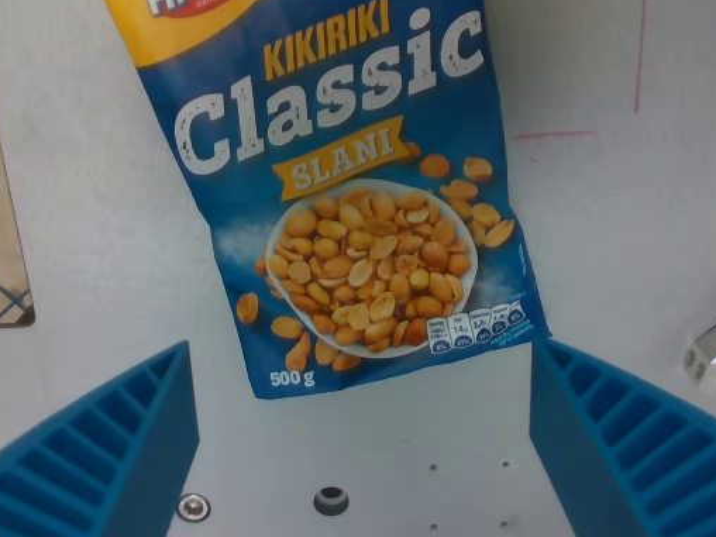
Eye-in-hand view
[request] Given the spot at (443, 78) and the spot at (508, 389), return the one farther from the camera. Answer in JSON.
[reply] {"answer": "spot at (508, 389)"}
[request] Is the spot at (519, 474) farther from the camera than the spot at (76, 171)? Answer in JSON.
[reply] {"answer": true}
[request] 520 mm — is the grey desk seen at (41, 303) closer than that to the camera? Answer in JSON.
[reply] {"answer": true}
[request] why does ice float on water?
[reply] ice floats because it's less dense than liquid water.
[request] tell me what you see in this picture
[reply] a blue 500 g bag of kikiriki classic peanuts lies on a whitish-grey surface with a few small holes, with two blue ridged gripper fingers at the bottom corners.
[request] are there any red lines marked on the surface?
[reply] yes, there are a couple of thin red lines near the top right.
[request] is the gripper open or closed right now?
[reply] it's open
